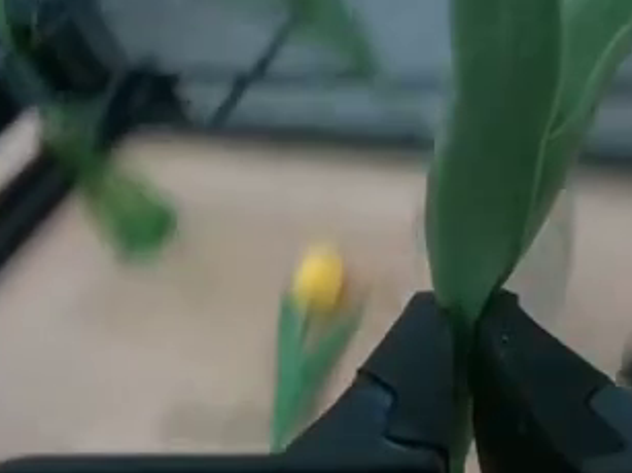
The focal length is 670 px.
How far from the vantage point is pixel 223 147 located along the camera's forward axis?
657mm

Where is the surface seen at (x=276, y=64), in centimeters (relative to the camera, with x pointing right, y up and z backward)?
(-13.8, 63.9, -248.2)

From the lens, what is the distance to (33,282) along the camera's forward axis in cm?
61.9

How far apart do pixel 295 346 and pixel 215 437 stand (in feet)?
0.25

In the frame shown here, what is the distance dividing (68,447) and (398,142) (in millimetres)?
325

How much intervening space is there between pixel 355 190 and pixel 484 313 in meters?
0.46

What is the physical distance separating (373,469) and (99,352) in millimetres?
524

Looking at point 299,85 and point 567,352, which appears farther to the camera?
point 299,85

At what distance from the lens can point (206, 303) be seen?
1.709 feet

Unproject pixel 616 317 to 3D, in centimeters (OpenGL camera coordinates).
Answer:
(18.1, -4.9, -38.3)

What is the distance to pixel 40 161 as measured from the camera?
0.73m

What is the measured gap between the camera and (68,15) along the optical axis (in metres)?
2.20

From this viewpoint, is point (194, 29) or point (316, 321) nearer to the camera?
point (316, 321)

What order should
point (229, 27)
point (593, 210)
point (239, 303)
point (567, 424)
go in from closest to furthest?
point (567, 424) → point (593, 210) → point (239, 303) → point (229, 27)

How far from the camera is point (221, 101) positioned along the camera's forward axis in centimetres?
244.5

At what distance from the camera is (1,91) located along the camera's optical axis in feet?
6.94

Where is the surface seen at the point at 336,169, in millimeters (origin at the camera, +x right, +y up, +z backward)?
(19, 58, -573)

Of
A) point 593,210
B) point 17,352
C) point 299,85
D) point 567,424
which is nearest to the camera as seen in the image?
point 567,424

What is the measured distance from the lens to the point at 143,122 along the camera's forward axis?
2.359ft

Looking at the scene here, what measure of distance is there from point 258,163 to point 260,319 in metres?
0.18

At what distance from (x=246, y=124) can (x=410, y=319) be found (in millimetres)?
572

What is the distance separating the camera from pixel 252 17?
284.3cm

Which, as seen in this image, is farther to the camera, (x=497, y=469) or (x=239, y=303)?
(x=239, y=303)
